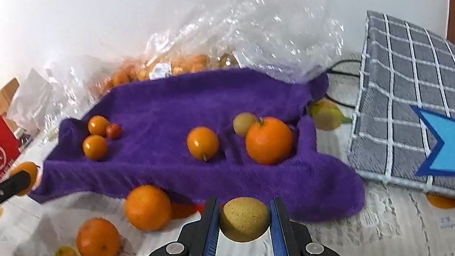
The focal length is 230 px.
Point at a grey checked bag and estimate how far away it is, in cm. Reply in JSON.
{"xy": [409, 67], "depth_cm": 24.5}
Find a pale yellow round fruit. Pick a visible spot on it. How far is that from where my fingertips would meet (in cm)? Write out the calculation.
Where the fingertips would meet: pixel (246, 208), depth ≈ 12.9 cm
Pale yellow round fruit: pixel (245, 217), depth ≈ 10.6 cm
Ahead = object depth - fingertip depth = 10.6 - 12.9 = -2.3 cm
Right of the fingertips ≈ -0.1 cm
Down from the fingertips ≈ -0.2 cm
Straight-line distance = sqrt(ahead^2 + right^2 + down^2) = sqrt((-2.3)^2 + (-0.1)^2 + (-0.2)^2) = 2.3 cm
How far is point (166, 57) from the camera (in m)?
0.437
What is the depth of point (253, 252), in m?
0.153
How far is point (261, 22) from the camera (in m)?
0.327
